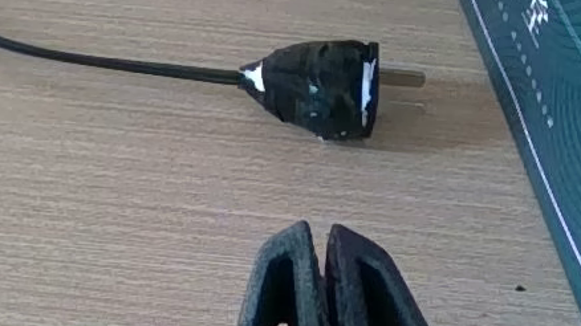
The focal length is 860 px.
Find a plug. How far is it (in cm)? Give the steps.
Position in the image: (319, 78)
Opposite edges: (330, 41), (330, 139)
Apparent size = 139 - 41 = 98 px
True size ≈ 2.9 cm
Distance = focal length · true size / apparent size = 860 · 2.9 / 98 = 25.4 cm
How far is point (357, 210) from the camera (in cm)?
26.2
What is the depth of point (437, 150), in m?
0.273
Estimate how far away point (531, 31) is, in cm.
24.8
